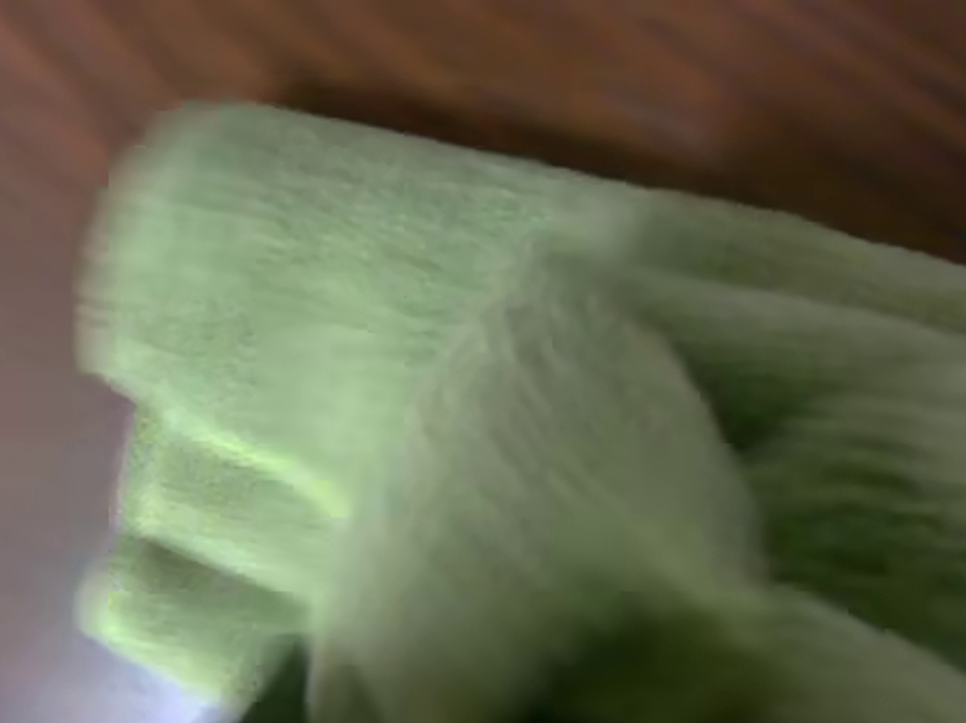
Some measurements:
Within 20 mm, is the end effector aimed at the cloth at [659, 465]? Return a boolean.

False

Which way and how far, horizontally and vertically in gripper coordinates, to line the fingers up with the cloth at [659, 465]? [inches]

Right by 1.3 in and up by 1.0 in

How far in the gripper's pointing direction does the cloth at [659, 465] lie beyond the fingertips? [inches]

0.5 in

